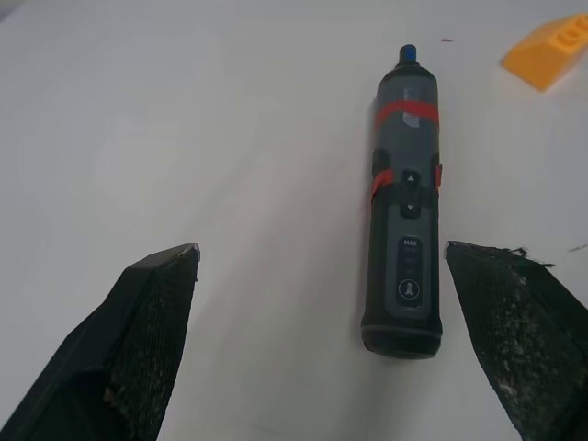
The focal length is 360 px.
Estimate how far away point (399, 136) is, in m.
0.175
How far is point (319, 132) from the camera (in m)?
0.221
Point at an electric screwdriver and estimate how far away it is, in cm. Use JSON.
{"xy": [401, 322], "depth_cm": 13.6}
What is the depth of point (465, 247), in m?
0.096
